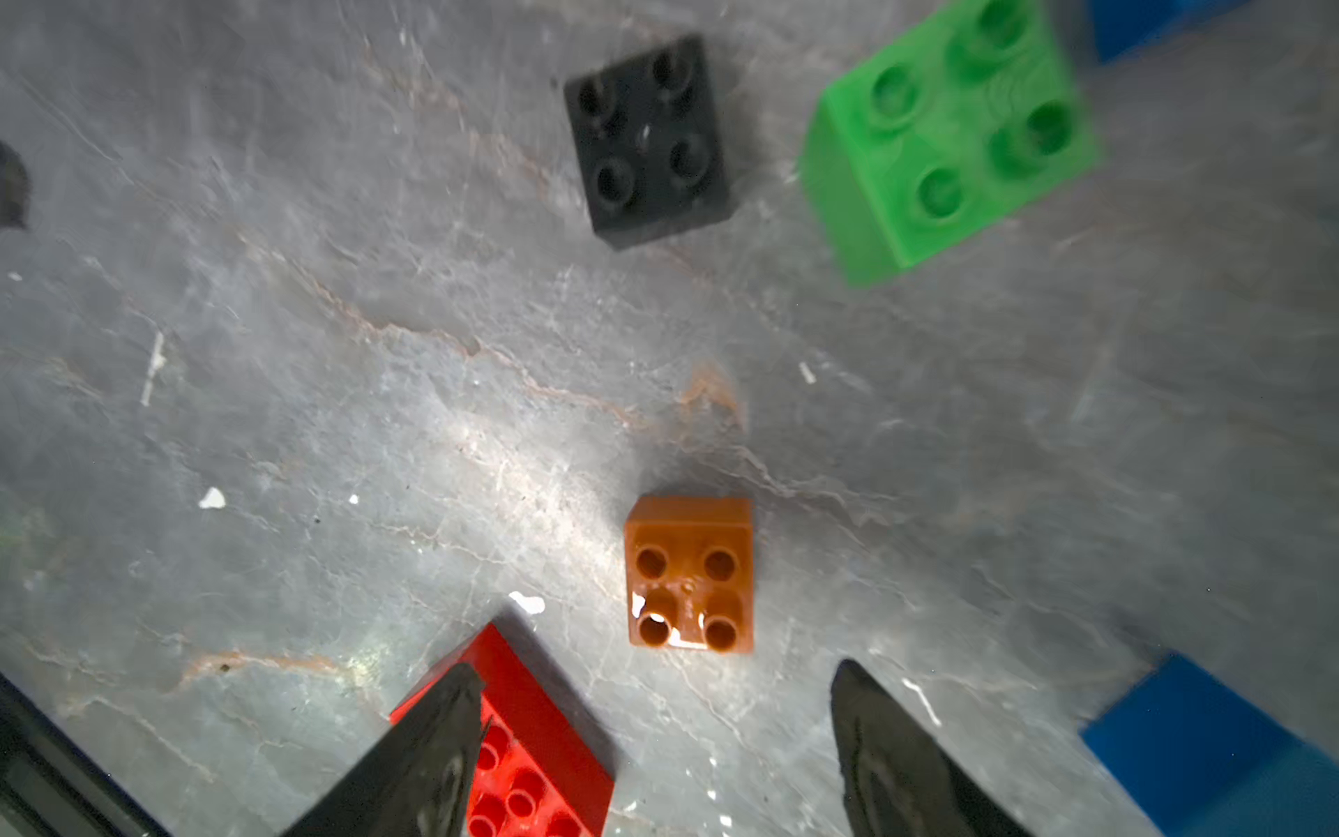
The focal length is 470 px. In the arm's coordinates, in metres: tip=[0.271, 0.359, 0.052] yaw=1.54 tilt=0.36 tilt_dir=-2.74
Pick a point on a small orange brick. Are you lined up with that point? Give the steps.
Small orange brick: pixel (687, 572)
Going straight down, the gripper lands at: (671, 627)
Gap right in the image ≈ 0.004 m
Gap up in the image ≈ 0.013 m
Image right, in the arm's axes = (cos(yaw), sin(yaw)) = (cos(1.54), sin(1.54)) = (0.031, 1.000)
Image up, in the arm's axes = (-sin(yaw), cos(yaw)) = (-1.000, 0.031)
Move = gap right × image right + gap up × image up = 0.004 × (0.031, 1.000) + 0.013 × (-1.000, 0.031) = (-0.013, 0.004) m
New position = tip + move = (0.271, 0.359) + (-0.013, 0.004) = (0.258, 0.363) m
Distance to move = √((-0.013)² + 0.004²) = 0.014 m
Lined up (within 0.02 m)? 0.014 < 0.02, so yes
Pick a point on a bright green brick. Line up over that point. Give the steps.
Bright green brick: pixel (949, 137)
Going straight down, the gripper lands at: (671, 627)
Gap right in the image ≈ 0.046 m
Gap up in the image ≈ 0.094 m
Image right, in the arm's axes = (cos(yaw), sin(yaw)) = (cos(1.54), sin(1.54)) = (0.031, 1.000)
Image up, in the arm's axes = (-sin(yaw), cos(yaw)) = (-1.000, 0.031)
Move = gap right × image right + gap up × image up = 0.046 × (0.031, 1.000) + 0.094 × (-1.000, 0.031) = (-0.093, 0.049) m
New position = tip + move = (0.271, 0.359) + (-0.093, 0.049) = (0.178, 0.408) m
Distance to move = √((-0.093)² + 0.049²) = 0.105 m
Lined up before moving (within 0.02 m)? 0.105 ≥ 0.02, so no
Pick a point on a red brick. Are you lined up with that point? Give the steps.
Red brick: pixel (535, 761)
Going straight down, the gripper lands at: (671, 627)
Gap right in the image ≈ -0.040 m
Gap up in the image ≈ -0.045 m
Image right, in the arm's axes = (cos(yaw), sin(yaw)) = (cos(1.54), sin(1.54)) = (0.031, 1.000)
Image up, in the arm's axes = (-sin(yaw), cos(yaw)) = (-1.000, 0.031)
Move = gap right × image right + gap up × image up = -0.040 × (0.031, 1.000) + (-0.045) × (-1.000, 0.031) = (0.044, -0.041) m
New position = tip + move = (0.271, 0.359) + (0.044, -0.041) = (0.315, 0.318) m
Distance to move = √(0.044² + (-0.041)²) = 0.060 m
Lined up (within 0.02 m)? 0.060 ≥ 0.02, so no
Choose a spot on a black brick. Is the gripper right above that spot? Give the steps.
Black brick: pixel (649, 137)
Going straight down, the gripper lands at: (671, 627)
Gap right in the image ≈ -0.006 m
Gap up in the image ≈ 0.105 m
Image right, in the arm's axes = (cos(yaw), sin(yaw)) = (cos(1.54), sin(1.54)) = (0.031, 1.000)
Image up, in the arm's axes = (-sin(yaw), cos(yaw)) = (-1.000, 0.031)
Move = gap right × image right + gap up × image up = -0.006 × (0.031, 1.000) + 0.105 × (-1.000, 0.031) = (-0.105, -0.003) m
New position = tip + move = (0.271, 0.359) + (-0.105, -0.003) = (0.166, 0.356) m
Distance to move = √((-0.105)² + (-0.003)²) = 0.105 m
Lined up (within 0.02 m)? 0.105 ≥ 0.02, so no
